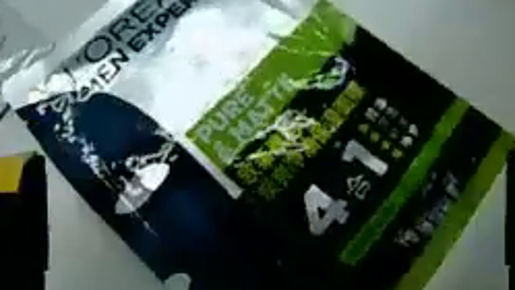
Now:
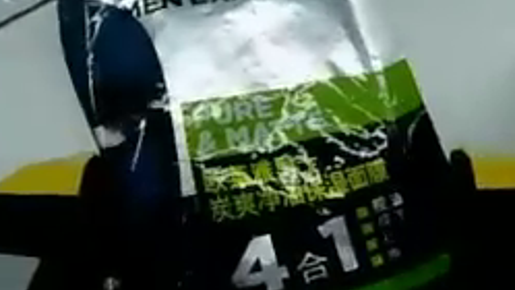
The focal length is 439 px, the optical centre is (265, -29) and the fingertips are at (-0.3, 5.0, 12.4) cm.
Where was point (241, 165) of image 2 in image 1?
[258, 149]
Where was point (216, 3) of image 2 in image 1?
[153, 40]
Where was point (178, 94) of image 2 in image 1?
[177, 128]
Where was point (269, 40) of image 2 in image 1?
[213, 44]
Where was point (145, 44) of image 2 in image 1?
[123, 107]
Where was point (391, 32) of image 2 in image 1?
out of view
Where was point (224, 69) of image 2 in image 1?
[197, 87]
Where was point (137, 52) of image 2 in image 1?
[120, 117]
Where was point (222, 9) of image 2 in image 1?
[161, 42]
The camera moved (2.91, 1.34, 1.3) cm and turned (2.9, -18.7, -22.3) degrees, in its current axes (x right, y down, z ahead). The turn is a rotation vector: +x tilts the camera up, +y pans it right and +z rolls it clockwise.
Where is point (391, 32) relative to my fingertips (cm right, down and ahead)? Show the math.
Match in image 1: out of view, so can't triangulate
Estimated depth ≈ 14.8 cm
Right of the camera ≈ 4.4 cm
Down from the camera ≈ 2.1 cm
From the fingertips = (right, down, depth) - fingertips = (4.4, 2.1, 14.8) - (-0.3, 5.0, 12.4) = (4.7, -2.9, 2.4) cm
Between the fingers? no
